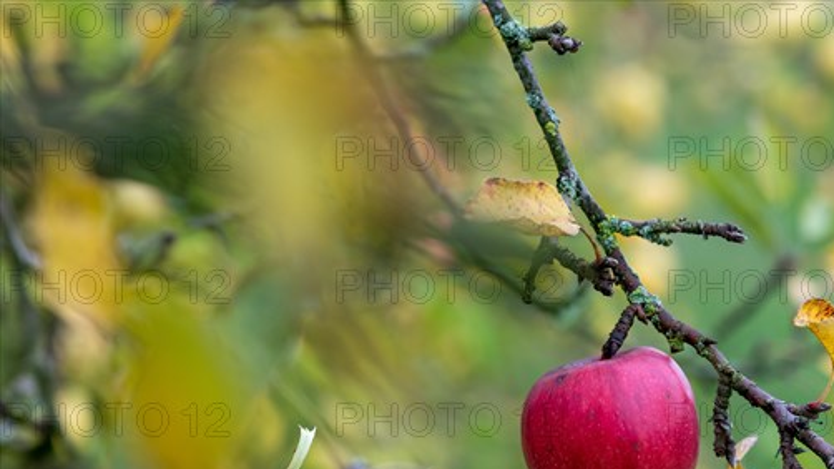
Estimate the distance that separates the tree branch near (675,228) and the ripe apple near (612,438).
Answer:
About 9.5 cm.
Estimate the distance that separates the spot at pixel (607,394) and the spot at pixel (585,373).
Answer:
About 1.4 cm.
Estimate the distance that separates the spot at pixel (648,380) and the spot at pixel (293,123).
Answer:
About 23.2 cm.
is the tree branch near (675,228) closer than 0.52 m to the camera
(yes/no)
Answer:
no
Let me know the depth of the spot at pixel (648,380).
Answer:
Estimated at 72.8 cm.
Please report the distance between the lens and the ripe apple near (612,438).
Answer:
I'd say 71.9 cm.
